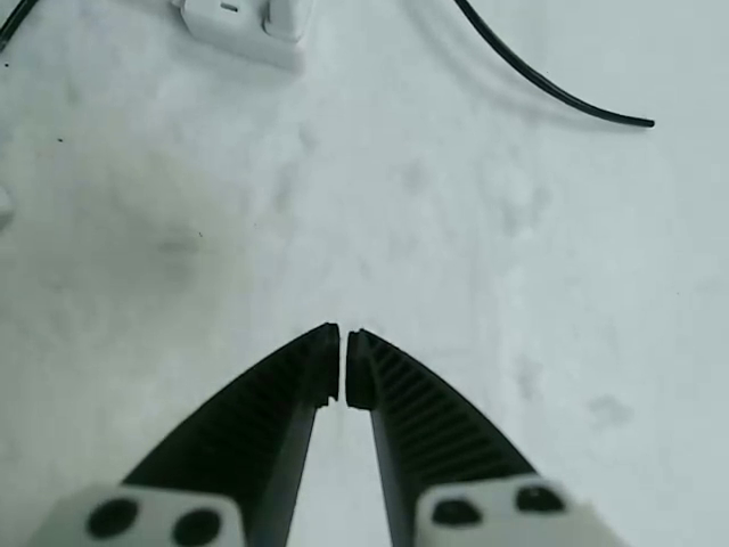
So how far is the spot at (98, 513) from the spot at (294, 209)? Answer in cm.
15.5cm
Along the viewing direction, how far away is the spot at (144, 129)? Answer in cm.
21.0cm
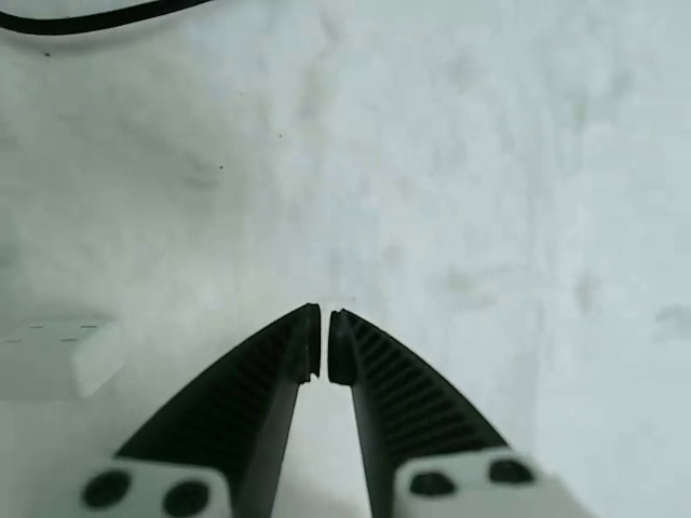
So how far is the spot at (266, 178) from the spot at (381, 464)? Answer in cm.
12.4cm
Along the viewing direction, how far away is the spot at (266, 178)? Answer in cm.
18.2cm
